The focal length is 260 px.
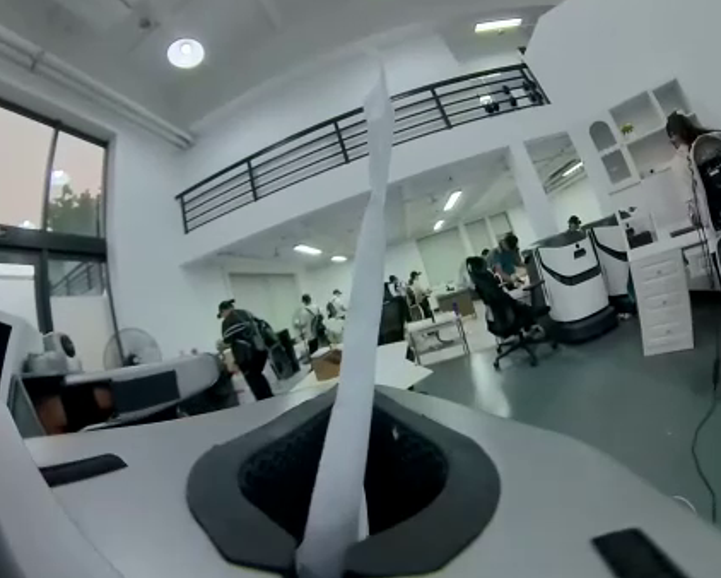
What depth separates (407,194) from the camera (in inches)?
166.32

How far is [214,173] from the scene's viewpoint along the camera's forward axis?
147.23 inches

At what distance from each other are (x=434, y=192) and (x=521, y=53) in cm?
282.0

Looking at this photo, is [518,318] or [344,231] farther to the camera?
[344,231]

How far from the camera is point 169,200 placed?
12.222 feet

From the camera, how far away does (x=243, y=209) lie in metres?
3.50

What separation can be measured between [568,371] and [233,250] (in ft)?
17.79

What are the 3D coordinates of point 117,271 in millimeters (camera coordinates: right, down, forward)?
(-3238, -153, 2658)

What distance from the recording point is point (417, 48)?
312.8cm

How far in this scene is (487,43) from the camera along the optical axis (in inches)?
148.21

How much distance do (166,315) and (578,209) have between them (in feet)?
28.81

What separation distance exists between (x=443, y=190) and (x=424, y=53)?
242.8cm

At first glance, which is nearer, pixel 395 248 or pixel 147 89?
pixel 147 89

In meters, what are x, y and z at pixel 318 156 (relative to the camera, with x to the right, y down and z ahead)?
(-0.607, -1.920, 3.422)

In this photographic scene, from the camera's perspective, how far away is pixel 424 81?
3141 mm

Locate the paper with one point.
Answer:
(371, 252)

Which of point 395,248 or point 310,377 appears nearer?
point 310,377

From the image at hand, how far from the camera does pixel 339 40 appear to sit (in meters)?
3.05
